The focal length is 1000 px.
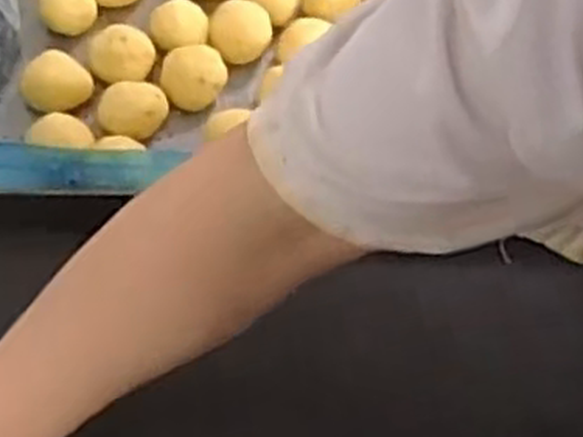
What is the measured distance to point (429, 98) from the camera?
318mm

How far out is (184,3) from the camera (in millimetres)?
690

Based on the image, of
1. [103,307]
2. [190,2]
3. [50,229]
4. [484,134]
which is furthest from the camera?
[190,2]

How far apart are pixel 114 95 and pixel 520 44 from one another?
0.406 m

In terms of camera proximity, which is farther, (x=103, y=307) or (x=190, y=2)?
(x=190, y=2)

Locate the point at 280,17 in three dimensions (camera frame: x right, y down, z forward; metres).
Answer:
(-0.008, -0.144, 0.707)

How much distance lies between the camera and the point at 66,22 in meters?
0.691

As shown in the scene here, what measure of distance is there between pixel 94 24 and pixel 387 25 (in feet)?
1.332

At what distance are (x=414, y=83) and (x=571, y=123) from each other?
0.055m

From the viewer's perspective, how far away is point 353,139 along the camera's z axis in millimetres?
344

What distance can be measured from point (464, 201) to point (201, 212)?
104mm

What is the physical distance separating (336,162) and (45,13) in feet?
1.317

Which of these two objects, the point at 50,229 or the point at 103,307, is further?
the point at 50,229

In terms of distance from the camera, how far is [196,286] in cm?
39.9

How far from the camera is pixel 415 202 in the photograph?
13.79 inches

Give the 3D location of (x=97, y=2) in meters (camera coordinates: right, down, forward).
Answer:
(-0.140, -0.155, 0.702)

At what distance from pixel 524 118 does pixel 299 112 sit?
9.6 centimetres

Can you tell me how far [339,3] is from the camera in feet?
2.285

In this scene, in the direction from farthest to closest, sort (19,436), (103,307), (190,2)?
1. (190,2)
2. (19,436)
3. (103,307)

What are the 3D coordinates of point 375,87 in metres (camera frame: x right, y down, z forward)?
(0.029, -0.045, 0.342)

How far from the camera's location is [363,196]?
35.2 centimetres

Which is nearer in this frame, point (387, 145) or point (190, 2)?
point (387, 145)

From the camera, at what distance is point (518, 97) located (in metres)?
0.296
